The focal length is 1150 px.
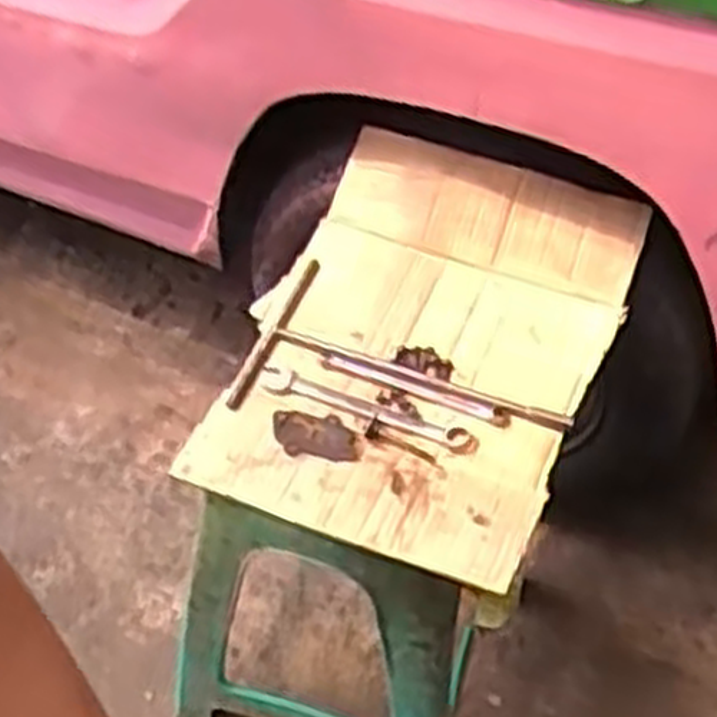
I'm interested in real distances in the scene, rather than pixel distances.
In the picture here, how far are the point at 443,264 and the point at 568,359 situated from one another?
0.514 feet

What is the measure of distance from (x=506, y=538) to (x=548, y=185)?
0.357m

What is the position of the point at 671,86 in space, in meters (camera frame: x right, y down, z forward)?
(0.250, -0.217, 0.925)

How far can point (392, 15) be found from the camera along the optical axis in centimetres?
100.5

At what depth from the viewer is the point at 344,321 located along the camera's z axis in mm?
1108

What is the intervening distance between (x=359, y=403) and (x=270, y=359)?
3.77 inches

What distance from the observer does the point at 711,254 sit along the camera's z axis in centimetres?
103.6

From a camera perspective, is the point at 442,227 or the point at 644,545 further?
the point at 644,545

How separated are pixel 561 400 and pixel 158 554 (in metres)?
0.621

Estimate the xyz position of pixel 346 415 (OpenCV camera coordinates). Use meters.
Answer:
(-0.011, 0.052, 1.040)

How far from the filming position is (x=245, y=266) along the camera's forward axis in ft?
4.547

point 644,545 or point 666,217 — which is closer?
point 666,217

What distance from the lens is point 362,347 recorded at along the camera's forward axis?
108.2cm

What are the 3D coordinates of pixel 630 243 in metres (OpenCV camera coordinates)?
(0.258, -0.110, 1.095)

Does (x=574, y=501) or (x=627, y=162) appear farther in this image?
(x=574, y=501)

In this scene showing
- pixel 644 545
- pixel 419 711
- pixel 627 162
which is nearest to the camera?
pixel 627 162

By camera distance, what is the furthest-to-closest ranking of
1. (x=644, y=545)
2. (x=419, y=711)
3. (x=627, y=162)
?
1. (x=644, y=545)
2. (x=419, y=711)
3. (x=627, y=162)

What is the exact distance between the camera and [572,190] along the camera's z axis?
1.097 m

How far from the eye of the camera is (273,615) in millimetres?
1406

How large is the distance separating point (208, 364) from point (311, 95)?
0.613 meters

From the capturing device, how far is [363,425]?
3.387 feet

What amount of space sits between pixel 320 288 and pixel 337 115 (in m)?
0.179

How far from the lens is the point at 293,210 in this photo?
4.185ft
